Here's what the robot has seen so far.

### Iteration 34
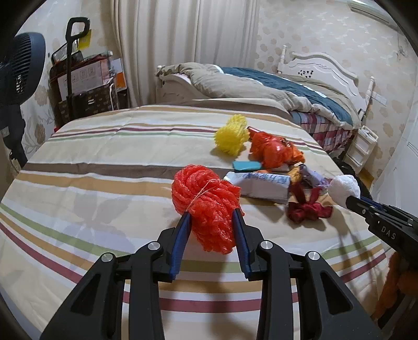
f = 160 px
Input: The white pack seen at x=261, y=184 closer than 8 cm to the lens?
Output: No.

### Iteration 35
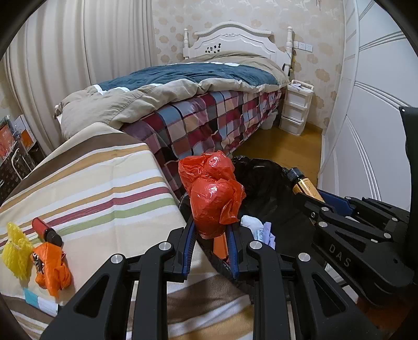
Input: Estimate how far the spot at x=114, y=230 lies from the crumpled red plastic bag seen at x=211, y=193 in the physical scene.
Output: About 11.8 cm.

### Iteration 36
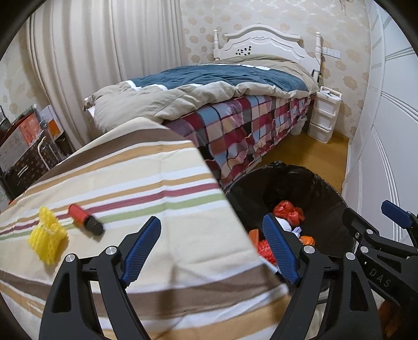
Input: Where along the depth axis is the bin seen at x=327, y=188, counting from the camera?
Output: About 27.9 cm.

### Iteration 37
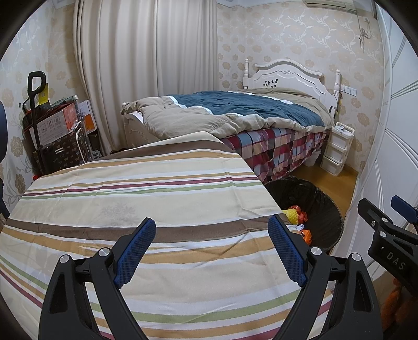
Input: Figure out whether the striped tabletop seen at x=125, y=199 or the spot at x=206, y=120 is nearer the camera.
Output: The striped tabletop seen at x=125, y=199.
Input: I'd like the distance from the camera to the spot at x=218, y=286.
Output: About 16.2 cm.
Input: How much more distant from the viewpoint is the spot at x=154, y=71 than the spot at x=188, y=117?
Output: About 98.7 cm.
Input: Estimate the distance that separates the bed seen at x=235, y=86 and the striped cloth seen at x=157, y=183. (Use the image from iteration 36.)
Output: About 49.7 cm.
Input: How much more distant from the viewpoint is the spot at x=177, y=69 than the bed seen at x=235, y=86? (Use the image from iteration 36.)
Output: About 86.4 cm.
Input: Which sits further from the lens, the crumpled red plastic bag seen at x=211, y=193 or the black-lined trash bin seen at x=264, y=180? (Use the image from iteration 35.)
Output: The black-lined trash bin.
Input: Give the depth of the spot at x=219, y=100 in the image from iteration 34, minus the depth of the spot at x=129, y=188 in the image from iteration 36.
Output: 20.2 cm.
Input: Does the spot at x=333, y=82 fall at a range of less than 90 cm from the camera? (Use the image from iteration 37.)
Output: No.
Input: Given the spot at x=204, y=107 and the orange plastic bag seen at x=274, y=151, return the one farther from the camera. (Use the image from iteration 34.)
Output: The spot at x=204, y=107.
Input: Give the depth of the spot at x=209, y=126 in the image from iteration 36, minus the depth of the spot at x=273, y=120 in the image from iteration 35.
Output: -112.4 cm.
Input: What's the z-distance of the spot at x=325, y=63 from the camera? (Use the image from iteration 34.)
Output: About 133.8 cm.
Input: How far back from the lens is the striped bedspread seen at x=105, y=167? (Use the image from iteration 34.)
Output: About 21.7 cm.
